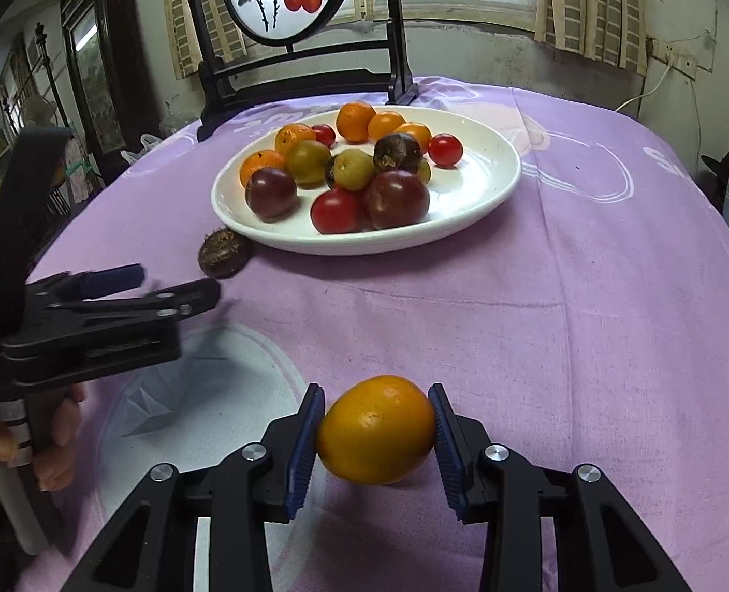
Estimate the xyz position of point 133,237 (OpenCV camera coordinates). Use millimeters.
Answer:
(-251, -67, 276)

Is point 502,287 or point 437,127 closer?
point 502,287

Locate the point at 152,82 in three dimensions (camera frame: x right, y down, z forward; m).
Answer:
(-1.060, -1.078, 1.049)

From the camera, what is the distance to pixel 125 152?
3.069 feet

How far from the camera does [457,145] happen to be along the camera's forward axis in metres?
0.24

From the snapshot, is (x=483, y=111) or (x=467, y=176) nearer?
(x=467, y=176)

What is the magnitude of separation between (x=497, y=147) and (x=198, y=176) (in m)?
0.34

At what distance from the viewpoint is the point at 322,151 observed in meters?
0.24

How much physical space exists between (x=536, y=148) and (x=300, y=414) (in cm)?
32.5

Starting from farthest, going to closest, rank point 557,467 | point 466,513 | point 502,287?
point 502,287 > point 557,467 > point 466,513

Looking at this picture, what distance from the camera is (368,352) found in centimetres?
16.0

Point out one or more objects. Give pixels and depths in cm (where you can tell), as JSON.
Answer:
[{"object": "yellow-orange fruit", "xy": [376, 429], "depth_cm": 9.0}, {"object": "white plate", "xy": [483, 194]}]

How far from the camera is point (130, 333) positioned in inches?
4.07

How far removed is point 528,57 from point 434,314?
39.97 inches

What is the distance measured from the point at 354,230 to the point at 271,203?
6.5 centimetres

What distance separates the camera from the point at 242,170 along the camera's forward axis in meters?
0.25

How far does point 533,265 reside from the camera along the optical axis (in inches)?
7.19

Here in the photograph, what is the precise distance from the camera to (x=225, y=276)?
0.691 ft
